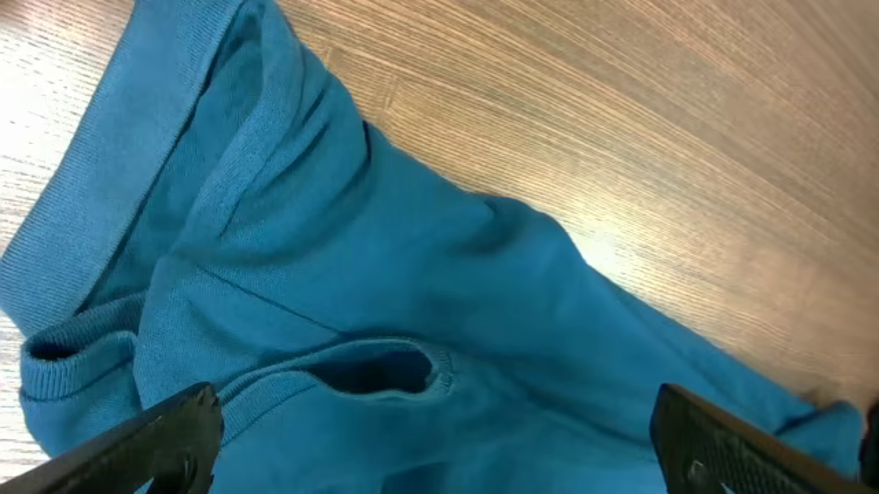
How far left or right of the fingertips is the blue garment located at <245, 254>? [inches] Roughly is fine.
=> Maybe 3 inches left.
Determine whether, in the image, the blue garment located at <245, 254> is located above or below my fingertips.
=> In the image, the blue garment located at <245, 254> is above the fingertips.
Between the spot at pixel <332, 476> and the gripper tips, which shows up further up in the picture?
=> In the picture, the gripper tips appear further up.
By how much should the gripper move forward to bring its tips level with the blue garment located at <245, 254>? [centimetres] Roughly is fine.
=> Around 10 centimetres forward.
